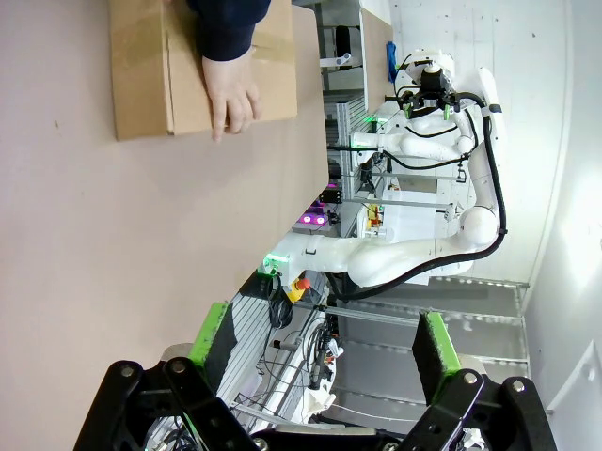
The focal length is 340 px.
Give me the depth of the spot at pixel (354,334). Give it in cm. -> Close to 338.2 cm.
Find the distance between the spot at pixel (535,157) and the camera. Give it in cm. -> Estimated at 276.0 cm.
Give me the range from the camera to the spot at pixel (81,150). Give it in cm. -> 34.6 cm or so.
I need the actual distance from the spot at pixel (535,157) to the spot at pixel (68,186), not the on-screen one. Give it in cm. -> I'd say 361.6 cm.
Check whether the spot at pixel (311,120) lies at a greater depth than the spot at pixel (529,141). Answer yes or no. -> no
